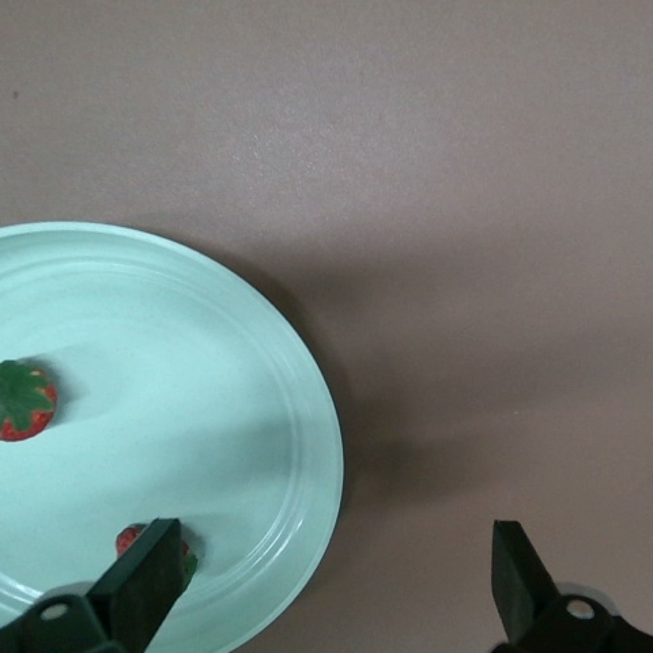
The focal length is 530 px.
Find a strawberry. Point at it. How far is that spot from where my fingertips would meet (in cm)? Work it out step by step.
Where the fingertips would meet: pixel (338, 531), depth ≈ 16.4 cm
Strawberry: pixel (6, 404), depth ≈ 19.7 cm
Forward = object depth - fingertip depth = 19.7 - 16.4 = 3.3 cm
Right of the fingertips ≈ -12.8 cm
Down from the fingertips ≈ -3.5 cm
Total distance = sqrt(forward^2 + right^2 + down^2) = sqrt(3.3^2 + (-12.8)^2 + (-3.5)^2) = 13.7 cm
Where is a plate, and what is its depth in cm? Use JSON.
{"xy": [196, 415], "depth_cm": 22.6}
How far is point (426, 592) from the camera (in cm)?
26.4
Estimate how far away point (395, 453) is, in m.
0.25
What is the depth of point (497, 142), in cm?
22.6
